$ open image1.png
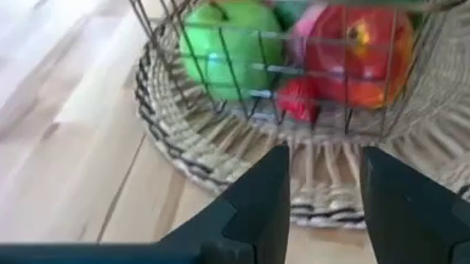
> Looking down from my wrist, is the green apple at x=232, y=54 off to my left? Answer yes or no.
Yes
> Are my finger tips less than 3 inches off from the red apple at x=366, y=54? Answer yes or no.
No
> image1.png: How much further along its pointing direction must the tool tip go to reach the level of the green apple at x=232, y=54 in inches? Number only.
6.6
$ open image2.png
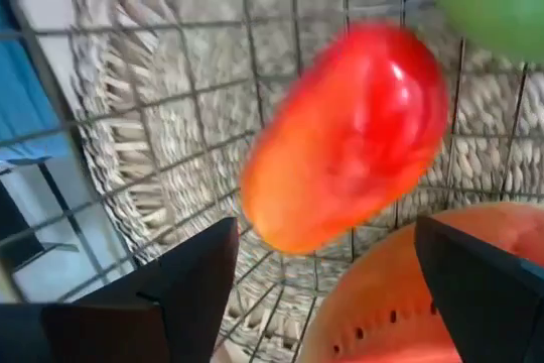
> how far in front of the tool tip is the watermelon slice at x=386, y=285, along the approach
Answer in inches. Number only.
0.6
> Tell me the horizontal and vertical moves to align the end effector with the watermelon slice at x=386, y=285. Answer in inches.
0.9 to the right; 1.3 down
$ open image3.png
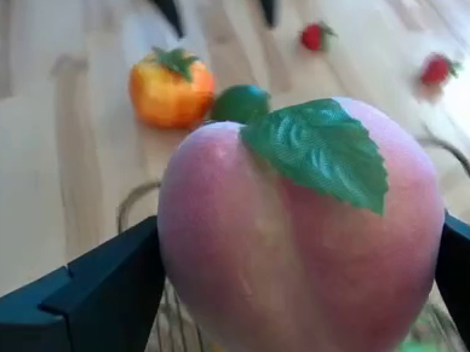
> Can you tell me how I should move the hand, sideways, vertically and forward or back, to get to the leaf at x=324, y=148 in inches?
0.0 to the right; 1.2 up; 0.6 back
